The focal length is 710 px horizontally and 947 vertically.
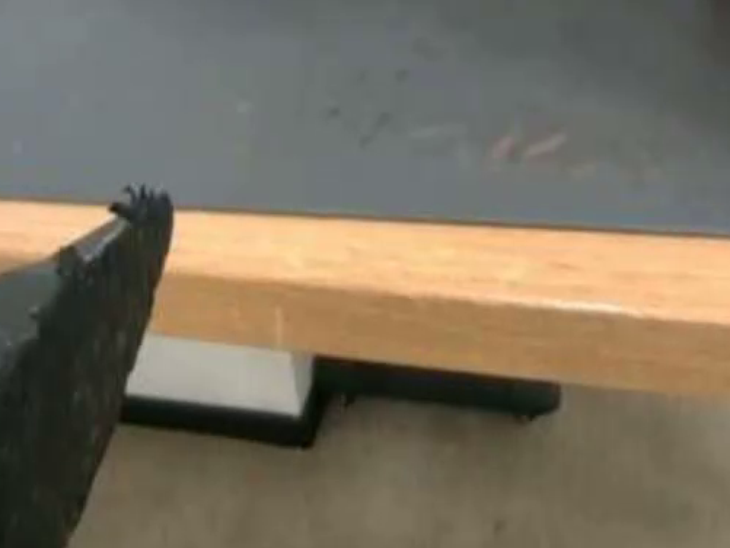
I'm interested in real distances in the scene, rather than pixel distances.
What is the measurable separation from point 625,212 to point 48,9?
36.5cm

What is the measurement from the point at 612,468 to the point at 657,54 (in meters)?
1.000

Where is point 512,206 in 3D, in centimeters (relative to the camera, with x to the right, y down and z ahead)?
(5.0, -1.7, 23.7)

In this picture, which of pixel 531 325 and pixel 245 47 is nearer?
pixel 531 325

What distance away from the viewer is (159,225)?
127 millimetres

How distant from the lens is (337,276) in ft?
0.730

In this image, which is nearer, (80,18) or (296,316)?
(296,316)

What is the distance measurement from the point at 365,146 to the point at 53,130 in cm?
14.4

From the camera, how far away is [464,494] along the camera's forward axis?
3.965 feet

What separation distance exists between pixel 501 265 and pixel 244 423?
117.1cm

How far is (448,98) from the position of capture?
300mm

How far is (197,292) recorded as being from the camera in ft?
0.781

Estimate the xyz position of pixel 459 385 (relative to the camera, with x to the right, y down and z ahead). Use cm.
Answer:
(17.8, 15.4, 132.7)

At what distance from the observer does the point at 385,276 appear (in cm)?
22.0

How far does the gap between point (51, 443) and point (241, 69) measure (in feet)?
0.885

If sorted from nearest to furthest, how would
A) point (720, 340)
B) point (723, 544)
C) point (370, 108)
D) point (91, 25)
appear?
point (720, 340), point (370, 108), point (91, 25), point (723, 544)

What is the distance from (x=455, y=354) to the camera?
21.8cm

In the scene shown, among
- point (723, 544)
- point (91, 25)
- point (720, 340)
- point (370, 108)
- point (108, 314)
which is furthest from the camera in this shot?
point (723, 544)

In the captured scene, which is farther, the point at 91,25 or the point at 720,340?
the point at 91,25

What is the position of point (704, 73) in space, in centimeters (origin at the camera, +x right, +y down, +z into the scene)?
(14.4, -6.4, 28.9)

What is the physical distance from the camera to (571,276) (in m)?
0.208

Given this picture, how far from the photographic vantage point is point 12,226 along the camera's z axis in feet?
0.877
